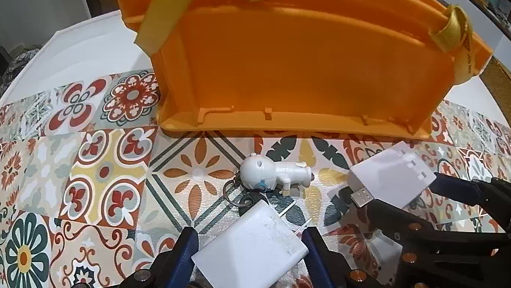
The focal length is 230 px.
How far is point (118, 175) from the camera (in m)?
0.178
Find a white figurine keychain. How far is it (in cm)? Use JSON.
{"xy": [259, 174], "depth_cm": 15.7}
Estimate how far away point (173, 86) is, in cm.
15.7
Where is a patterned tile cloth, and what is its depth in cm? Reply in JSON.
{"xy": [78, 190], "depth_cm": 16.9}
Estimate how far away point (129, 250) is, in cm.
14.9
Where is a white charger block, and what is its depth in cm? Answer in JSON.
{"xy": [257, 249], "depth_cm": 10.1}
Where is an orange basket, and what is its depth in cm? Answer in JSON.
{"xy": [344, 53], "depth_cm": 12.9}
